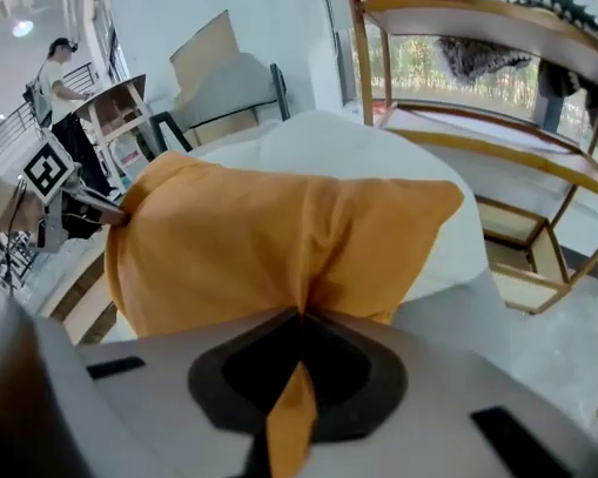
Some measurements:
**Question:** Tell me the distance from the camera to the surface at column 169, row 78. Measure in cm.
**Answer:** Approximately 85.9 centimetres.

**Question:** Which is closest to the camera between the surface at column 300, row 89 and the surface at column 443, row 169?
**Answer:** The surface at column 443, row 169.

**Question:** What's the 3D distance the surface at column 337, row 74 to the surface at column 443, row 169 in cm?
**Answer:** Approximately 76.4 centimetres.

